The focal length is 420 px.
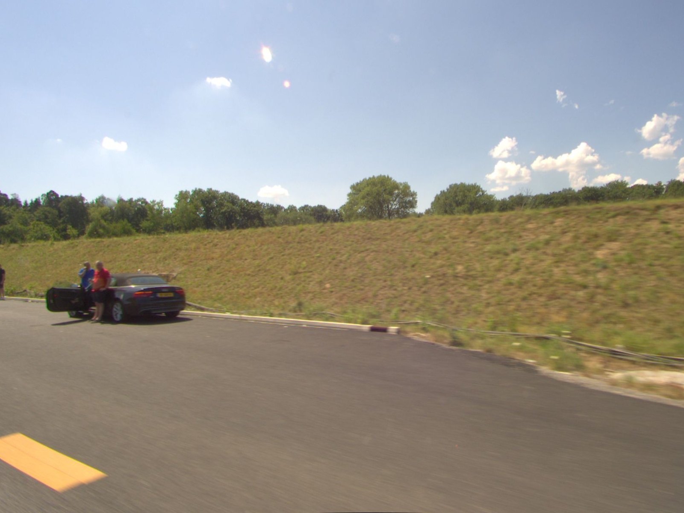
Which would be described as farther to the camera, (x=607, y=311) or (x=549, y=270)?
(x=549, y=270)

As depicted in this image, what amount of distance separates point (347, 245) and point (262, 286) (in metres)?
3.51

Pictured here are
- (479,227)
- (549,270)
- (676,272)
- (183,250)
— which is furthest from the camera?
(183,250)

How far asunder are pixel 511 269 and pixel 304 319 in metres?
5.86

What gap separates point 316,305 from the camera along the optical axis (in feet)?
43.4

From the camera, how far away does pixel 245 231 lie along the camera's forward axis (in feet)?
71.7

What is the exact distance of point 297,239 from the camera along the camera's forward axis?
1835 cm

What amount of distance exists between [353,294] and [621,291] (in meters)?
7.21

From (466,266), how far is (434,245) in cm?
207

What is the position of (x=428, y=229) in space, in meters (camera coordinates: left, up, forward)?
(-3.11, 0.92, 14.90)

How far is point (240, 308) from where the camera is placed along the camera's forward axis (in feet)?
48.1

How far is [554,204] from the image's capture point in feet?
43.5

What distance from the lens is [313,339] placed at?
9.13 meters

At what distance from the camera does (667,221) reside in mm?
10301

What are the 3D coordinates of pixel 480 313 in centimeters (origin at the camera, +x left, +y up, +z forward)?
(-344, -134, 1018)

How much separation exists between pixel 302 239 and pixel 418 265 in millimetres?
6579

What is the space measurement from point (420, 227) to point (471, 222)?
1868mm

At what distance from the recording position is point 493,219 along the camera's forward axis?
13685mm

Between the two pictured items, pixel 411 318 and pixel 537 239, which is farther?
pixel 537 239

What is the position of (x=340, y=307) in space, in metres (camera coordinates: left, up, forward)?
(0.03, -1.50, 12.81)

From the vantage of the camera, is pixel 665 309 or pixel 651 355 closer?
pixel 651 355

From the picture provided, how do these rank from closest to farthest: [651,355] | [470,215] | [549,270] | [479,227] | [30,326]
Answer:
[651,355]
[549,270]
[30,326]
[479,227]
[470,215]

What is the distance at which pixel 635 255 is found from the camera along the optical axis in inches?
379
